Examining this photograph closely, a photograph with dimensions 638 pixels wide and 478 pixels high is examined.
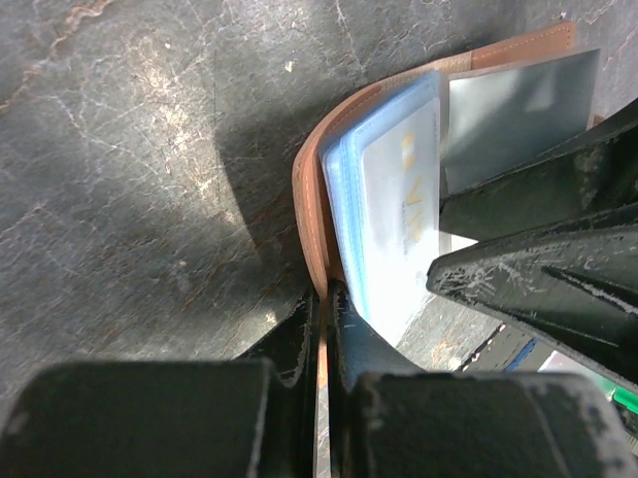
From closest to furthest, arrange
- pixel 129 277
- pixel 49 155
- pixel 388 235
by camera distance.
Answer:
pixel 49 155
pixel 129 277
pixel 388 235

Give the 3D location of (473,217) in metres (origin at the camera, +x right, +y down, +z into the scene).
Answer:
(0.065, -0.009, 0.167)

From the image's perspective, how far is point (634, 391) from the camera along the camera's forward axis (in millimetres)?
119

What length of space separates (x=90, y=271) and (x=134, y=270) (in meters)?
0.011

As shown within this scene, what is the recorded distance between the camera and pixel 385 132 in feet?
0.386

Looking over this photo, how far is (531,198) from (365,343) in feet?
0.357

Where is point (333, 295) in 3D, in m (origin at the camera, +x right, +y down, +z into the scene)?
(0.005, 0.017, 0.125)

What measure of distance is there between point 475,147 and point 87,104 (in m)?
0.135

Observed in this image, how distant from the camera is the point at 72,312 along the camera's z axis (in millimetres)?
103

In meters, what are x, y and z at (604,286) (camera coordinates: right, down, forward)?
(0.084, 0.014, 0.115)

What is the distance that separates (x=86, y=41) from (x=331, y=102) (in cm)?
6.8

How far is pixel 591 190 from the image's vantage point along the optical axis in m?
0.150

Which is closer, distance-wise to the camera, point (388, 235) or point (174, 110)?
point (174, 110)

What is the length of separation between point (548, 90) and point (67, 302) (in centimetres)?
17.8

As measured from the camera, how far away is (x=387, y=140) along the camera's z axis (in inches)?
4.69

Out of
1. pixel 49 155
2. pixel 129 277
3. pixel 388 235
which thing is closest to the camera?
pixel 49 155

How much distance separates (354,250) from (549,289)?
6.3 centimetres

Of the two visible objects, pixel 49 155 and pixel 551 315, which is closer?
pixel 49 155

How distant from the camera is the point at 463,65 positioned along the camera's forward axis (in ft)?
0.500

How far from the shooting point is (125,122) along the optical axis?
0.095m

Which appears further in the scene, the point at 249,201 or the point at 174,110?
the point at 249,201

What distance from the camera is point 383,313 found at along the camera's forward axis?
146 millimetres

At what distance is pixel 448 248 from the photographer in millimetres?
180
